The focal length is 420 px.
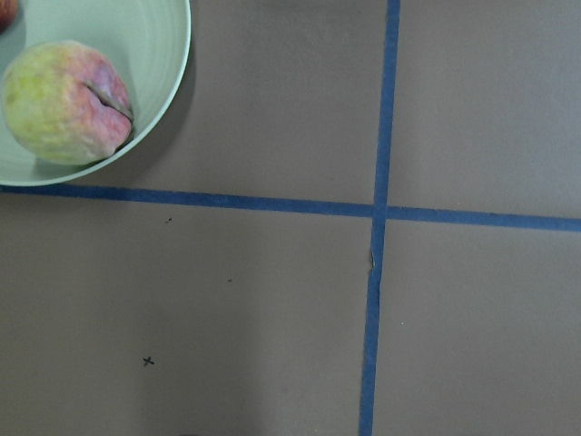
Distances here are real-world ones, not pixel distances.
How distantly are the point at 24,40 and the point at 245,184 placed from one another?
0.658ft

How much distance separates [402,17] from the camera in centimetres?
32.7

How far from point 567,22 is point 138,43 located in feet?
1.097

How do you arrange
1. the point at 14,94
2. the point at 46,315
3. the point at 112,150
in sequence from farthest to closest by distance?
the point at 46,315, the point at 112,150, the point at 14,94

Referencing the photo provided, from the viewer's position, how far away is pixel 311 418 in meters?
0.316

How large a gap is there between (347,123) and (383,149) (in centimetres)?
3.4

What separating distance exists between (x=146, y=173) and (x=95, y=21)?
0.403ft

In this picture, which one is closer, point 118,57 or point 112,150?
point 112,150

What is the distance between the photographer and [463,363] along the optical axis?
1.046ft

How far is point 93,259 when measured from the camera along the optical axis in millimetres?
316

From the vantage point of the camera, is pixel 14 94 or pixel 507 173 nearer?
pixel 14 94

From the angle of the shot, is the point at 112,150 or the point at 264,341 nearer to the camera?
the point at 112,150

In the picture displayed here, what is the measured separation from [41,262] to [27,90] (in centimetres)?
13.4

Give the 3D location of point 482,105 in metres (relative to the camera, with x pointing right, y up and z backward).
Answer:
(0.148, 0.086, -0.325)

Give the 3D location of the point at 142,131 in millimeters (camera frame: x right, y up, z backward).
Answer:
(-103, 59, -291)

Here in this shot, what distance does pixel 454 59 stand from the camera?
326mm

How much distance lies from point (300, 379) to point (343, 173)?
0.159 meters

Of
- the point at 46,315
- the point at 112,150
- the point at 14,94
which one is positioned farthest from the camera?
the point at 46,315

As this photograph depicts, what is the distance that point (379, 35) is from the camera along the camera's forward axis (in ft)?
1.069

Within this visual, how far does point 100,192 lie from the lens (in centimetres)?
31.8

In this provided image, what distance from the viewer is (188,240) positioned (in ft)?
1.044

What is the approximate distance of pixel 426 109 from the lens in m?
0.324

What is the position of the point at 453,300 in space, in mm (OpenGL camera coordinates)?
(123, -64, -320)
